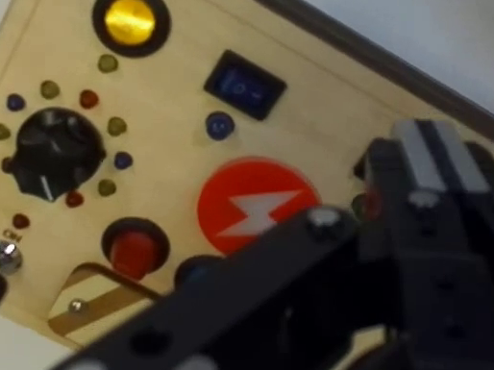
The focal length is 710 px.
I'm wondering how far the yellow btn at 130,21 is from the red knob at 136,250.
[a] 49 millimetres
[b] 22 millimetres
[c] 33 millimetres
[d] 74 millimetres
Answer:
d
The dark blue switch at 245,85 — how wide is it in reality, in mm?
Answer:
21 millimetres.
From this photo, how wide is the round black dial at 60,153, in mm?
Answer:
28 millimetres.
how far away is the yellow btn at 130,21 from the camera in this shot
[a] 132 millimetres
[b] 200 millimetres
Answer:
b
